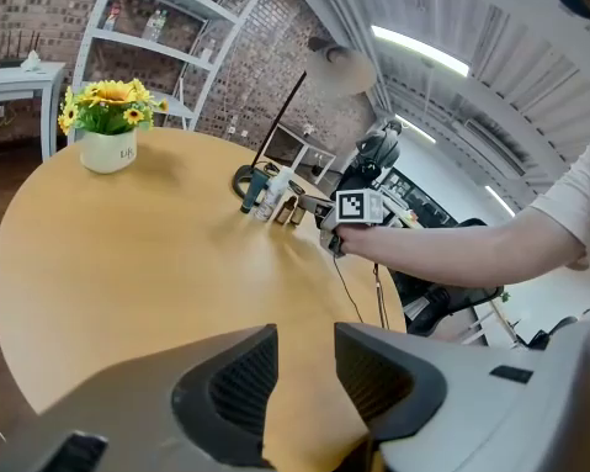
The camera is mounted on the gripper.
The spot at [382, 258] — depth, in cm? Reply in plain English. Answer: The z-distance from the camera to the spot at [382, 258] is 35.0 centimeters.
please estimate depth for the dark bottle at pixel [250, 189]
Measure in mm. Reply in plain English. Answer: Seen from the camera, the dark bottle at pixel [250, 189] lies at a depth of 399 millimeters.
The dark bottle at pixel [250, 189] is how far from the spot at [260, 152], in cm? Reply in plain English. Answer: Straight-line distance, the spot at [260, 152] to the dark bottle at pixel [250, 189]: 23.8 centimeters.
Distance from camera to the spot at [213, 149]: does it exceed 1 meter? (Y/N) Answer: N
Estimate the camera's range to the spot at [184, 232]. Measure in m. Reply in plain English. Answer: The spot at [184, 232] sits 0.303 meters from the camera.
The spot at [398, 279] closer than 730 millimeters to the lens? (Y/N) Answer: N
